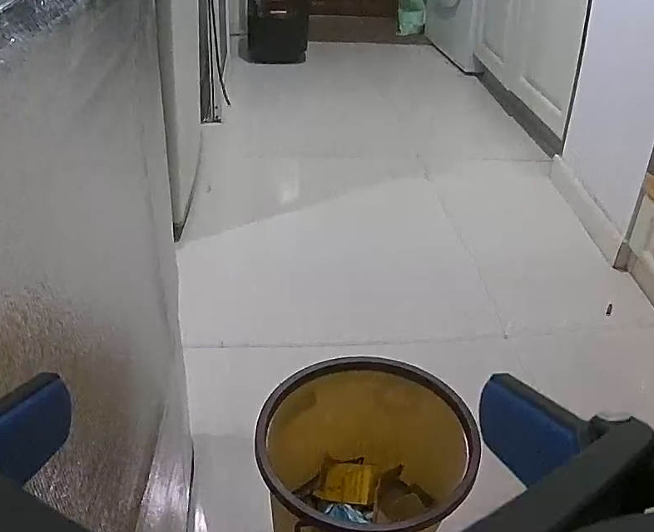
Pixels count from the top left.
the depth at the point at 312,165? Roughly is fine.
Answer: ~177 centimetres
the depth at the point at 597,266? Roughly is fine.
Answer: ~142 centimetres
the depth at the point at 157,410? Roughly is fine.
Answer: ~55 centimetres
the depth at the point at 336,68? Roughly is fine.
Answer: ~251 centimetres
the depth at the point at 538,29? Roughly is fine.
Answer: ~183 centimetres
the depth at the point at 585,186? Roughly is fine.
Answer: ~159 centimetres
